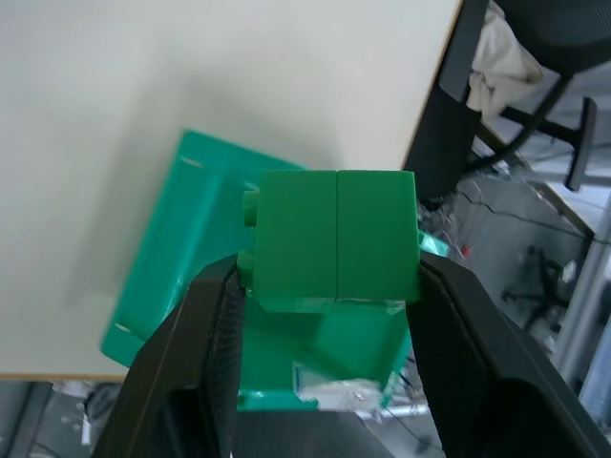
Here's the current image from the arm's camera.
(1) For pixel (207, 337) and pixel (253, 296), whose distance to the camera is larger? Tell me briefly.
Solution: Pixel (253, 296) is more distant.
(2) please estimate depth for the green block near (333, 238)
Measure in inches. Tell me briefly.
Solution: Close to 3.5 in.
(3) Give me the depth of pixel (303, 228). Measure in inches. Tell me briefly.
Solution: Estimated at 3.6 in.
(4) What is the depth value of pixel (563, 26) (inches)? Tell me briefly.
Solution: It's 32.8 in away.
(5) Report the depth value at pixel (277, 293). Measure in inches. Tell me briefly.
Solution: 3.5 in, roughly.
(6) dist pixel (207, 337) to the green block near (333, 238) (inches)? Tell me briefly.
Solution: Somewhere around 1.5 in.
